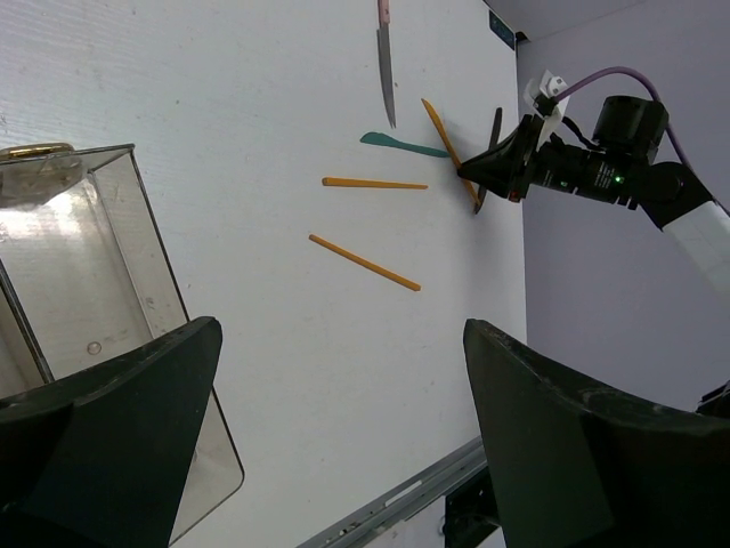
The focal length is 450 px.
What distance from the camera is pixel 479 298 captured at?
692 mm

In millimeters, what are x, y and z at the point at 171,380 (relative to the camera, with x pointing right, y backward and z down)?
(-47, -113, 26)

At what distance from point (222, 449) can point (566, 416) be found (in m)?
0.281

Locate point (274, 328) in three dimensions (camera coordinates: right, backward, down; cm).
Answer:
(-7.3, -39.7, 4.4)

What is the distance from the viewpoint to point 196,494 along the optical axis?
297 millimetres

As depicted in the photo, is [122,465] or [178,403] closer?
[122,465]

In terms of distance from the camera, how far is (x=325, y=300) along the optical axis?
44.5 centimetres

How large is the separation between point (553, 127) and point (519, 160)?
2.07 inches

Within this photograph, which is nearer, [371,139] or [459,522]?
[371,139]

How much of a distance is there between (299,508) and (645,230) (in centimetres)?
72.1

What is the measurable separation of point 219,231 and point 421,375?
1.071 ft

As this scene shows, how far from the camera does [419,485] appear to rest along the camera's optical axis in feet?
1.839

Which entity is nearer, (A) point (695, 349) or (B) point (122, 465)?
(B) point (122, 465)

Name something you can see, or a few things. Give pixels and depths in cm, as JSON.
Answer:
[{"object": "dark slim utensil", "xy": [496, 126], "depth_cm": 75.0}, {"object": "gold spoon", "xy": [34, 151], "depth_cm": 22.0}]

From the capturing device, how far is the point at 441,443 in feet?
1.974

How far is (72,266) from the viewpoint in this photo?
27.9 cm

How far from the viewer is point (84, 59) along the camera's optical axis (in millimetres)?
287

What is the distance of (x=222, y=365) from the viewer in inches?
14.08
